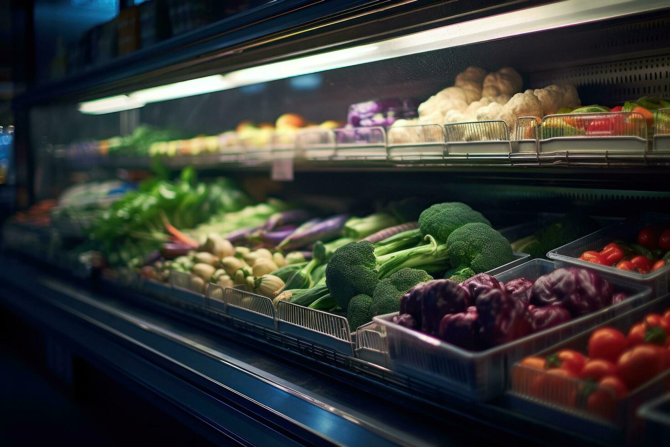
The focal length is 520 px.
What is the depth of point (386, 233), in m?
2.107
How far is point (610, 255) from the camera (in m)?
1.521
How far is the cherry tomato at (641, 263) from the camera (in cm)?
146.4
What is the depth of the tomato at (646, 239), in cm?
156.3
